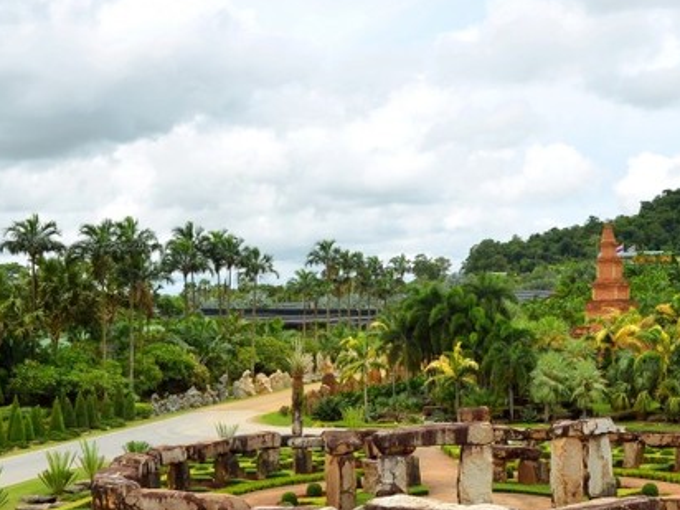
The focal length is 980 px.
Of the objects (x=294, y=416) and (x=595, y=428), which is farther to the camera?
(x=294, y=416)

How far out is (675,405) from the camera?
58086 mm

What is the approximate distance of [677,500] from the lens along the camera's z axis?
24.7 m

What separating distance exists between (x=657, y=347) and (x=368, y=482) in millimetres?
28127

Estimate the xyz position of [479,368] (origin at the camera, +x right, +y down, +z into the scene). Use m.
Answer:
(9.38, 7.67, 65.04)

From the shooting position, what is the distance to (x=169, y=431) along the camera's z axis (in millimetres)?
65013

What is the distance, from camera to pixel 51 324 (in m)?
80.9

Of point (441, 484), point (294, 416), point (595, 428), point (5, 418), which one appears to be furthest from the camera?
point (5, 418)

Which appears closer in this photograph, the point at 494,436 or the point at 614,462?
the point at 494,436

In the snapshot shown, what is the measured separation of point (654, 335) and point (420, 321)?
682 inches

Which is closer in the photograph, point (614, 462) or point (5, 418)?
point (614, 462)

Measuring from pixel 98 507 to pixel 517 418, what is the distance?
132ft

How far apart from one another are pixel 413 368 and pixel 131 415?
2085cm

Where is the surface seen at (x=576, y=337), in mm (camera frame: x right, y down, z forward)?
(18700, 6539, 76161)

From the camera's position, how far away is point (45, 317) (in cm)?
8037

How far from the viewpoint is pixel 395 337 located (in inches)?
2837

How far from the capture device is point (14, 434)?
186 feet

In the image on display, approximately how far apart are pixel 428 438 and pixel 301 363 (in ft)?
64.0

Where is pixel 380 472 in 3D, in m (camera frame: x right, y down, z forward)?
(1.48, 7.87, 34.99)

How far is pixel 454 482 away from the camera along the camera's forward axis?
42.6 m

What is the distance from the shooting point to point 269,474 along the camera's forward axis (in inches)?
1712

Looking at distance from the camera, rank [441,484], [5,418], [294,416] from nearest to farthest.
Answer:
[441,484], [294,416], [5,418]

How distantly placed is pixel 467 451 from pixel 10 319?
47.7m
